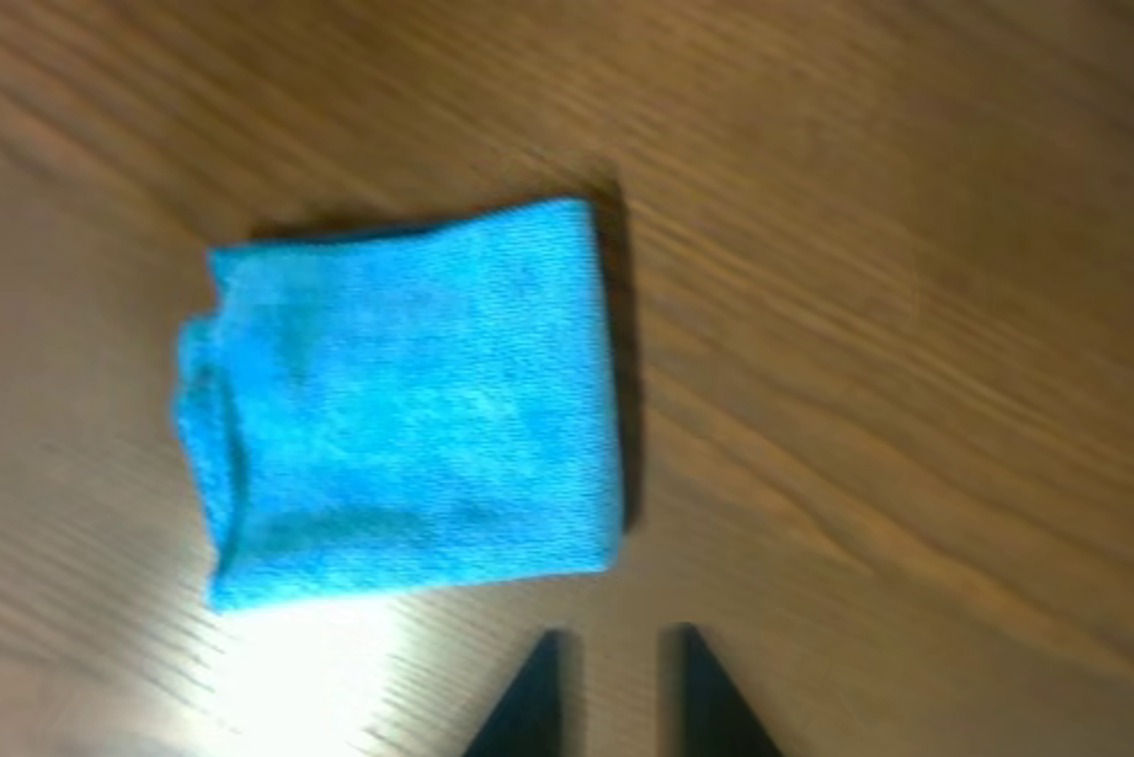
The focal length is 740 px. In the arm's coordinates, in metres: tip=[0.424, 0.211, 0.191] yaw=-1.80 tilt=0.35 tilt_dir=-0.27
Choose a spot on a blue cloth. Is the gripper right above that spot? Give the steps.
Blue cloth: at (396, 410)
Going straight down, the gripper lands at: (605, 472)
Offset right in the image ~ -0.072 m
Offset up in the image ~ 0.022 m
Image right, in the arm's axes = (cos(yaw), sin(yaw)) = (cos(-1.80), sin(-1.80)) = (-0.227, -0.974)
Image up, in the arm's axes = (-sin(yaw), cos(yaw)) = (0.974, -0.227)
Move = offset right * image right + offset up * image up = -0.072 * (-0.227, -0.974) + 0.022 * (0.974, -0.227) = (0.038, 0.065) m
Target = tip + move = (0.424, 0.211) + (0.038, 0.065) = (0.462, 0.276) m
Distance to move = sqrt(0.038**2 + 0.065**2) = 0.075 m
Lined up (within 0.02 m)? 0.075 >= 0.02, so no
